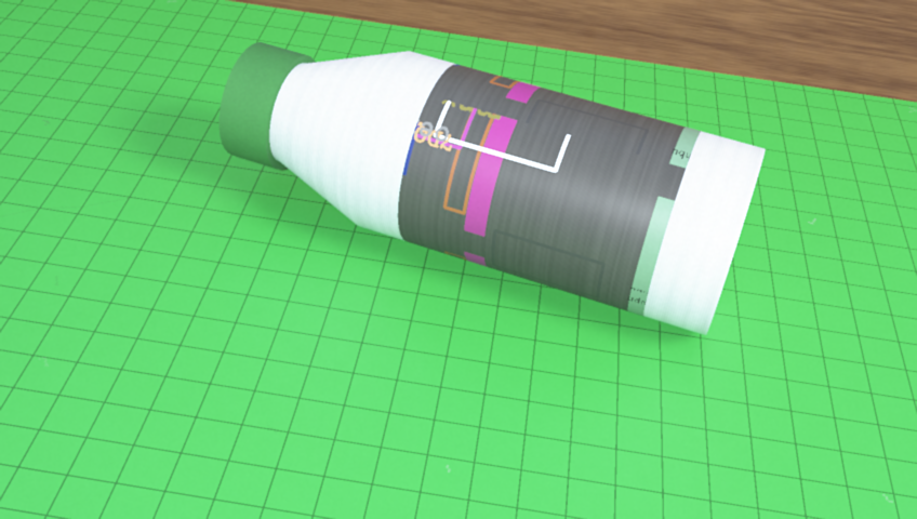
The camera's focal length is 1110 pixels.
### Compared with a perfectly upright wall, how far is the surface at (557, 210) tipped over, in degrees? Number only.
24

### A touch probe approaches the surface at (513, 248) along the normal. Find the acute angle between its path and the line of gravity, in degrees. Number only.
83

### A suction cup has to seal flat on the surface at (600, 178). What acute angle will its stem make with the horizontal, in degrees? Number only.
48

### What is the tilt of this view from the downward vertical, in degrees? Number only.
50

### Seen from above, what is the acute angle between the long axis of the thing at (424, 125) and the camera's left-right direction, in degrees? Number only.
21

